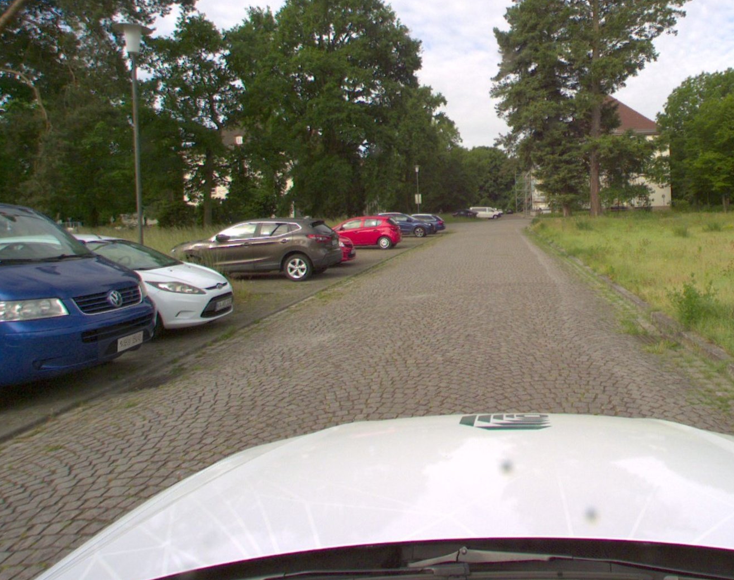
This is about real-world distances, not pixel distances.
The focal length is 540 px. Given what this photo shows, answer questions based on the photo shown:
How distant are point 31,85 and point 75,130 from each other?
2923mm

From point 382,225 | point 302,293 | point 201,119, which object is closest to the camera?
point 302,293

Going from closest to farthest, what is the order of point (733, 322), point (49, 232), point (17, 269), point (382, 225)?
point (733, 322), point (17, 269), point (49, 232), point (382, 225)

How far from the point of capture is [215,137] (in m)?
43.4

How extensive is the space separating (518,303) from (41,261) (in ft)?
20.0

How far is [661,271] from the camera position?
10.4 metres

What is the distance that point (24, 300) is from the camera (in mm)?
5651

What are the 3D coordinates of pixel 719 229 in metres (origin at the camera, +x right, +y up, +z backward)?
(16.22, 2.51, -21.96)

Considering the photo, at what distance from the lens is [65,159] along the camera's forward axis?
32316mm

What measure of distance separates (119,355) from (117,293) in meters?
0.66

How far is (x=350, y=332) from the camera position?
7778 mm

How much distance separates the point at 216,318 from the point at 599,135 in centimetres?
4024

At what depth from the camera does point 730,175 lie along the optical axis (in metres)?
40.5

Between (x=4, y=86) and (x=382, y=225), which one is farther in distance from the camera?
(x=4, y=86)

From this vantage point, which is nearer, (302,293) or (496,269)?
(302,293)

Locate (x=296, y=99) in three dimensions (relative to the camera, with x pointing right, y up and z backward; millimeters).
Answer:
(-6903, 19384, -57162)

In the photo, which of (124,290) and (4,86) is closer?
(124,290)

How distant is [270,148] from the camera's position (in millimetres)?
47229

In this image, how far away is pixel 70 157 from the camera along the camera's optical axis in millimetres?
31876

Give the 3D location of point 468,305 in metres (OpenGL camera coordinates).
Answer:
(1.69, -0.26, -8.75)

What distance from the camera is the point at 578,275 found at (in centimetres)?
1192

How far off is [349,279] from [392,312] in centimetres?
586

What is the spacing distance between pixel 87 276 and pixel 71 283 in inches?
14.2
